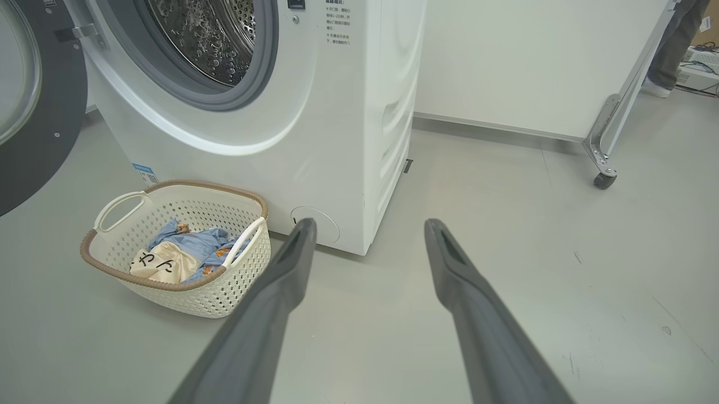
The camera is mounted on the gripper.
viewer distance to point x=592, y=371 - 17.5 in
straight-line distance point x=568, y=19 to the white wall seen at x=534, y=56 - 4.4 in
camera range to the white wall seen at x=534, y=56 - 31.4 in
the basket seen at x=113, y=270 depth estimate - 17.1 in
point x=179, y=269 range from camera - 20.4 in
